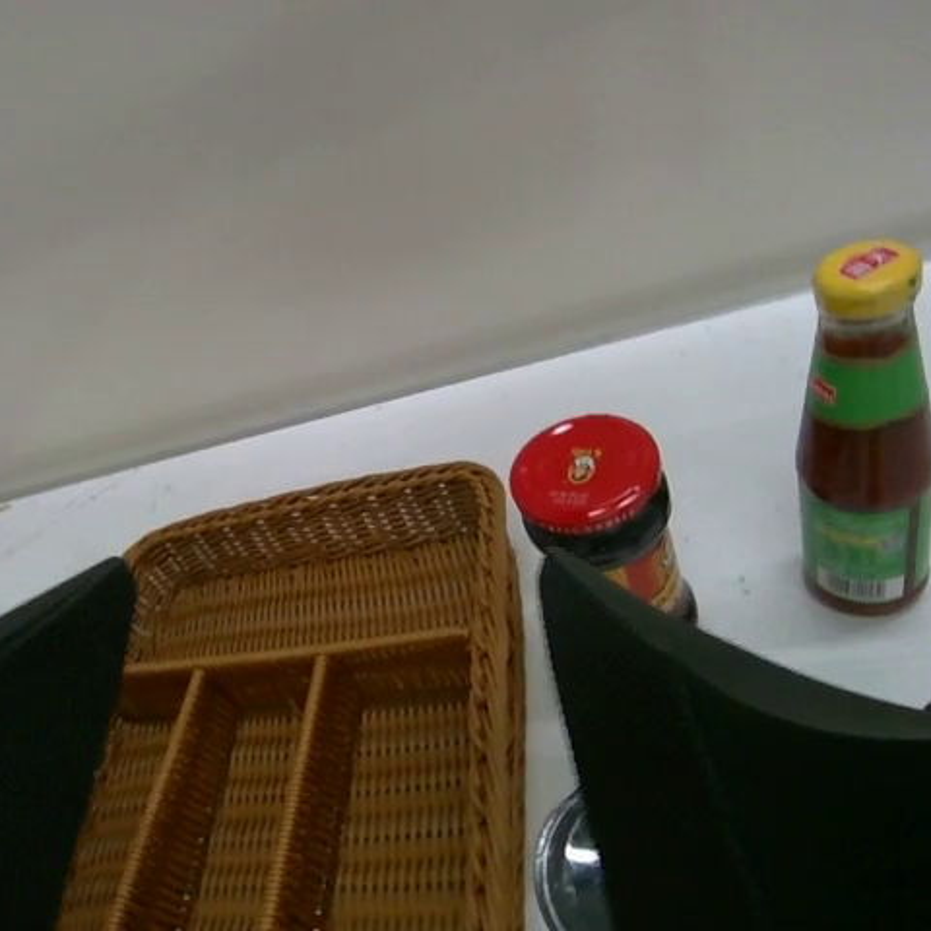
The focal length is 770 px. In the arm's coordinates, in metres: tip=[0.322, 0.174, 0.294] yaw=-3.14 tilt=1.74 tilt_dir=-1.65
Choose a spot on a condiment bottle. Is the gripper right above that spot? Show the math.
Condiment bottle: at (867, 450)
Spot straight below the gripper: (548, 867)
Gap right in the picture: about 0.156 m
Gap up in the picture: about 0.137 m
Picture right, in the arm's axes = (cos(yaw), sin(yaw)) = (cos(-3.14), sin(-3.14)) = (-1.000, -0.002)
Picture up, in the arm's axes = (-sin(yaw), cos(yaw)) = (0.002, -1.000)
Move = gap right * picture right + gap up * picture up = 0.156 * (-1.000, -0.002) + 0.137 * (0.002, -1.000) = (-0.156, -0.137) m
Target = tip + move = (0.322, 0.174) + (-0.156, -0.137) = (0.166, 0.037) m
Length of the move = sqrt((-0.156)^2 + (-0.137)^2) = 0.208 m
Lined up (within 0.02 m)? 0.208 >= 0.02, so no
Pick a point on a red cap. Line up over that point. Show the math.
Red cap: at (586, 474)
Spot straight below the gripper: (548, 867)
Gap right in the picture: about 0.050 m
Gap up in the picture: about 0.153 m
Picture right, in the arm's axes = (cos(yaw), sin(yaw)) = (cos(-3.14), sin(-3.14)) = (-1.000, -0.002)
Picture up, in the arm's axes = (-sin(yaw), cos(yaw)) = (0.002, -1.000)
Move = gap right * picture right + gap up * picture up = 0.050 * (-1.000, -0.002) + 0.153 * (0.002, -1.000) = (-0.050, -0.153) m
Target = tip + move = (0.322, 0.174) + (-0.050, -0.153) = (0.272, 0.021) m
Length of the move = sqrt((-0.050)^2 + (-0.153)^2) = 0.161 m
Lined up before moving (within 0.02 m)? 0.161 >= 0.02, so no
